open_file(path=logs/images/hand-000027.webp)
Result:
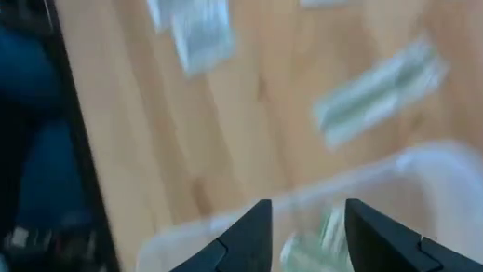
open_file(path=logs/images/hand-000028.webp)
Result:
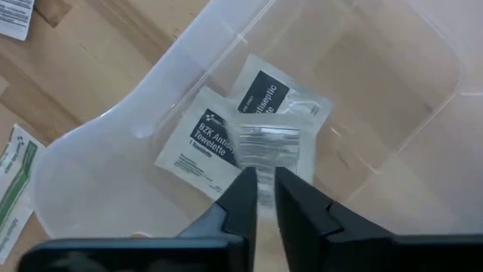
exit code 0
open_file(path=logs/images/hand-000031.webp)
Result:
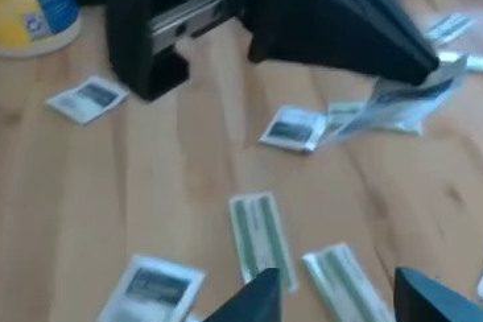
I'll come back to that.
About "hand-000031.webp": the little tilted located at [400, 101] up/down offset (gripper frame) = 37 millimeters up
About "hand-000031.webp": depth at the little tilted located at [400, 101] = 189 millimeters
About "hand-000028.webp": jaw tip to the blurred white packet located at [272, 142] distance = 47 millimeters
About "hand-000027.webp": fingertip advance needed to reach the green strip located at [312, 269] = 86 millimeters
